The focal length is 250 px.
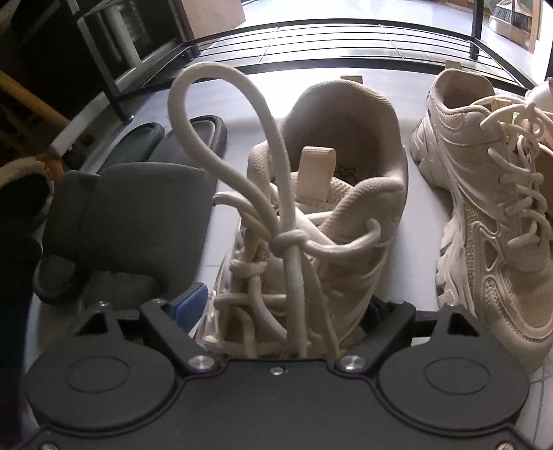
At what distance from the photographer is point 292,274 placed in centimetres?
8.4

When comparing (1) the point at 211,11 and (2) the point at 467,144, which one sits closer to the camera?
(2) the point at 467,144

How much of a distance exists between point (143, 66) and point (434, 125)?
22.49 inches

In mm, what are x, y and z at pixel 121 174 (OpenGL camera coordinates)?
(-145, 46, -207)

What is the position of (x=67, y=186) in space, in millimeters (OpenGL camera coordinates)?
(-234, 42, -216)

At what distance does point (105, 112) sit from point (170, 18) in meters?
0.314

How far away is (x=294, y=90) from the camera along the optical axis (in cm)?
35.3

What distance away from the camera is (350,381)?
1.90 inches

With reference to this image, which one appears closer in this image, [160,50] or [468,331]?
[468,331]

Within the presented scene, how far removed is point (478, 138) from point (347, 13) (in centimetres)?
99.9

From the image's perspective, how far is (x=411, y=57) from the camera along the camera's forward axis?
0.394 m

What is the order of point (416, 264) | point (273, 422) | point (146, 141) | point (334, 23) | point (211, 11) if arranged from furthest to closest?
point (211, 11) → point (334, 23) → point (146, 141) → point (416, 264) → point (273, 422)

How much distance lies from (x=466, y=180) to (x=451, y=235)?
0.160 ft

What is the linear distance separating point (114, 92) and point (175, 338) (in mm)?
500

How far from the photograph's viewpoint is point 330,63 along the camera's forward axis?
30.4cm

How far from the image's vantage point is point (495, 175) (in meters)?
0.112

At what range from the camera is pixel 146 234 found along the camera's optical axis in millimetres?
197

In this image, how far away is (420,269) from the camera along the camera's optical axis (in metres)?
0.176

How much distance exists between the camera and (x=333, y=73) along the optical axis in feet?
1.215

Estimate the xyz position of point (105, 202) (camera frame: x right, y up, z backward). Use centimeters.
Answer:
(-16.2, 2.0, -20.4)

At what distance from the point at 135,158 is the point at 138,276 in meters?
0.168

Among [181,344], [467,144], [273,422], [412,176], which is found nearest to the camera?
[273,422]

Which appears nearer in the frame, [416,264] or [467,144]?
[467,144]
